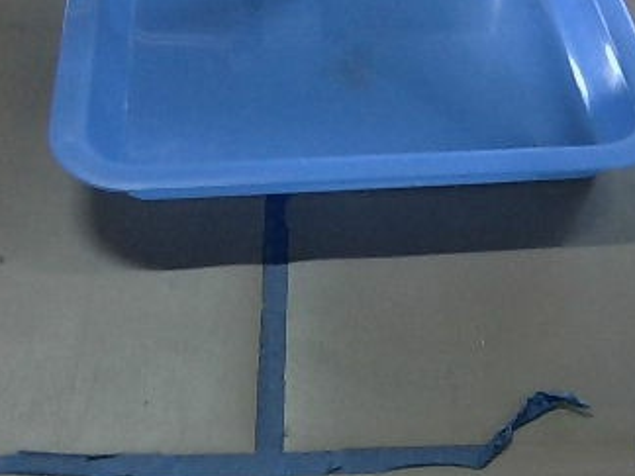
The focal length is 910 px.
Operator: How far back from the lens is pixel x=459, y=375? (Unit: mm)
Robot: 341 mm.
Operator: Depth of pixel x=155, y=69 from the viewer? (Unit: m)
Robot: 0.459 m.
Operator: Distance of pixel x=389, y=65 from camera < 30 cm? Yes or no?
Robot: No.
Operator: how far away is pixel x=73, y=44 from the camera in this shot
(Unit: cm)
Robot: 42.4 cm.
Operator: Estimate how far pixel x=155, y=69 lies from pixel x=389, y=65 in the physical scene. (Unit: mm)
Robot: 114 mm.
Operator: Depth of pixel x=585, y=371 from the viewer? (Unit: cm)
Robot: 34.0 cm.
